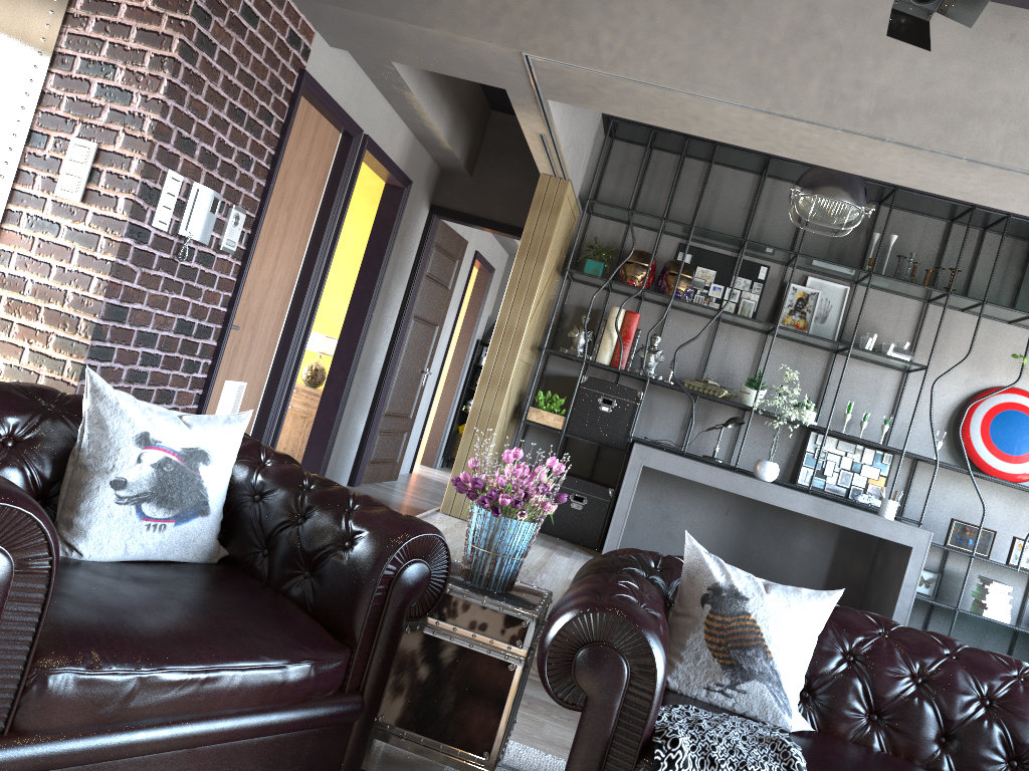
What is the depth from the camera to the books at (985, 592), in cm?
655.9
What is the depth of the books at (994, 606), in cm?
654.7
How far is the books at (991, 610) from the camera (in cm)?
654.7
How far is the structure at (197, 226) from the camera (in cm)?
421.8
